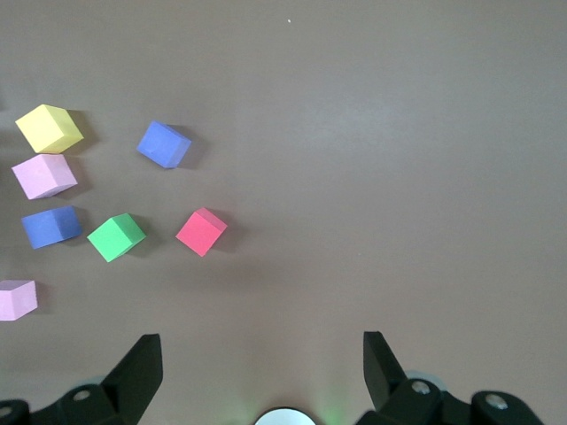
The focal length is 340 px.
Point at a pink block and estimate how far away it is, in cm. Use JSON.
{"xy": [44, 176], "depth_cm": 60.3}
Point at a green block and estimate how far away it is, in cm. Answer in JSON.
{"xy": [119, 234], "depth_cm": 61.4}
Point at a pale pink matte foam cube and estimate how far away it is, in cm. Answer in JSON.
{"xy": [19, 298], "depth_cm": 64.6}
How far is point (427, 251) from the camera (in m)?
0.667
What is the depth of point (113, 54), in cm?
62.9
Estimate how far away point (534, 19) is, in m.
0.602
